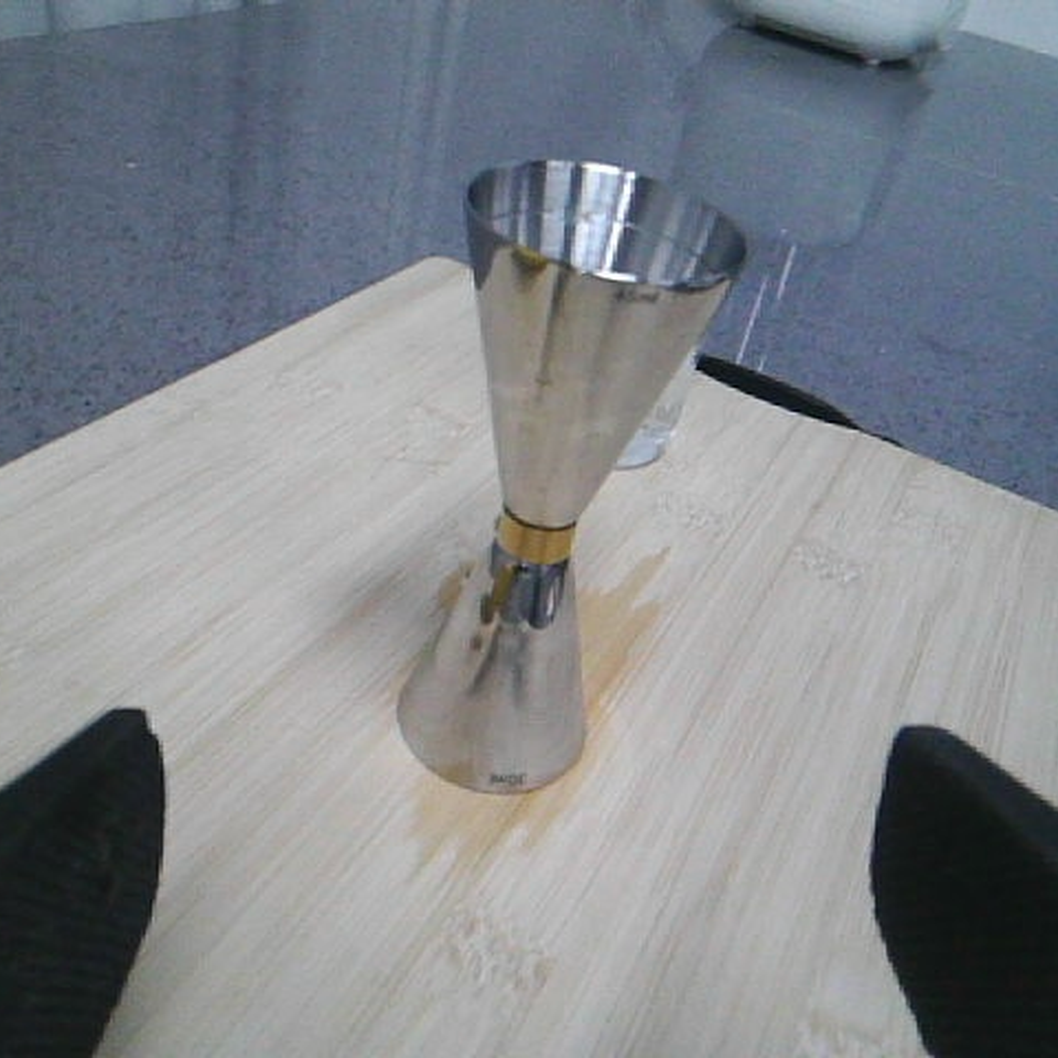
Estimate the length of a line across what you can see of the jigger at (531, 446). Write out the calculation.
True size: about 12.3 cm
Edge pixels: (427, 764), (623, 170)
Size in pixels = sqrt((623 - 427)^2 + (764 - 170)^2) = 626 px
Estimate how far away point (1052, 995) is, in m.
0.079
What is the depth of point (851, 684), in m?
0.271
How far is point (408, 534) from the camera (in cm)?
28.4
